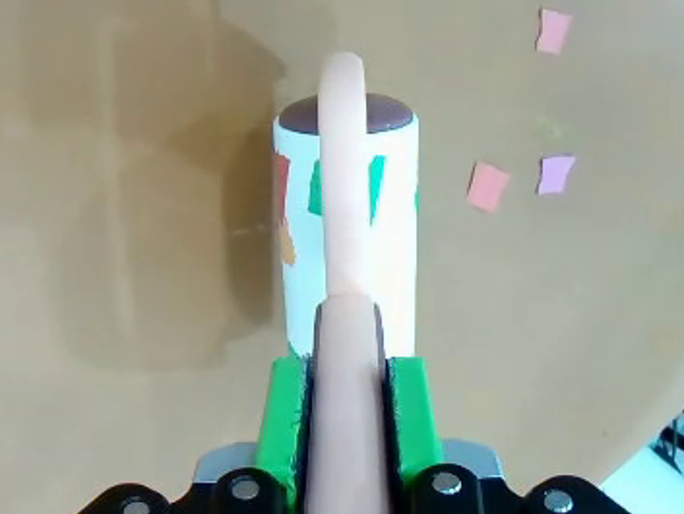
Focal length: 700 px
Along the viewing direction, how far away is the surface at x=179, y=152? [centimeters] 21.8
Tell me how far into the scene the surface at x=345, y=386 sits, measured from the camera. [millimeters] 134
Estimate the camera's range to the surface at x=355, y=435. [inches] 4.8
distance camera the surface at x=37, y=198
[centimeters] 19.4
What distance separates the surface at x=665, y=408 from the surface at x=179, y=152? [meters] 0.604
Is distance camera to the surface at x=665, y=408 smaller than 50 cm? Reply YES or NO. NO
